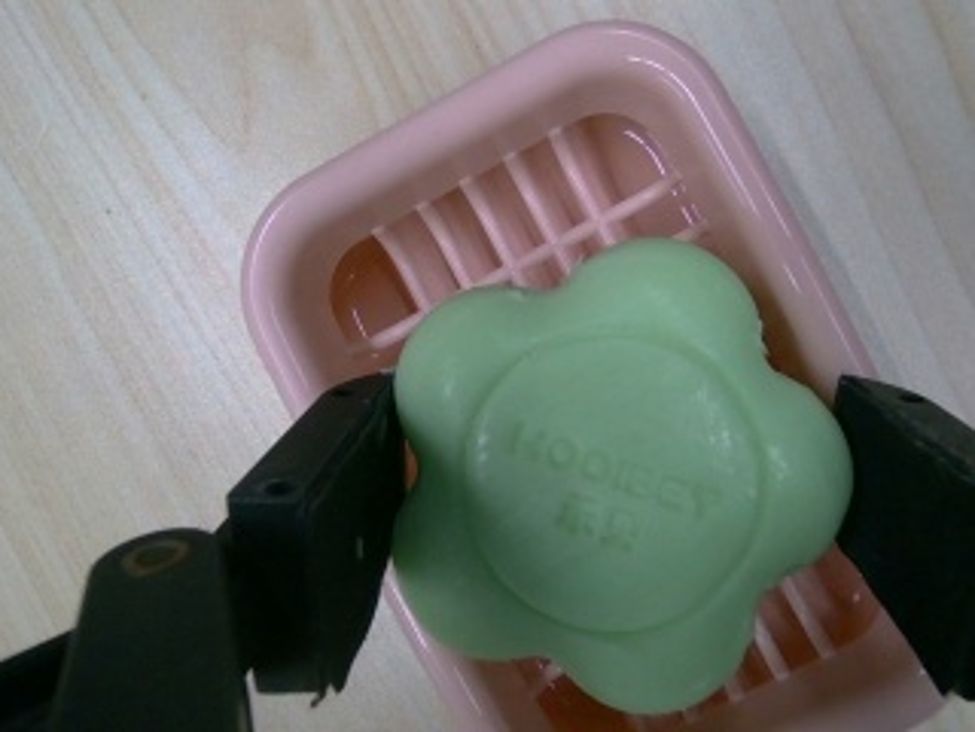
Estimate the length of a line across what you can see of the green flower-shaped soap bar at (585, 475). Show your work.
Physical span ≈ 4.9 cm
Edge pixels: (423, 473), (849, 480)
Span in pixels = √((849 − 423)² + (480 − 473)²) = 426 px
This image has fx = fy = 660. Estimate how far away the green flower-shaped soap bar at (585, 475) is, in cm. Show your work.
Distance from the camera = focal length × physical span / span in pixels = 660 × 4.9 / 426 = 7.6 cm
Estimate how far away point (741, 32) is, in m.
0.131
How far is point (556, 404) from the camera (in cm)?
7.3
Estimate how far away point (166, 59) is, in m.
0.141
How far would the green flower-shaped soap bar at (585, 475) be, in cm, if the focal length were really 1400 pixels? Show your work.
Distance from the camera = focal length × physical span / span in pixels = 1400 × 4.9 / 426 = 16.1 cm
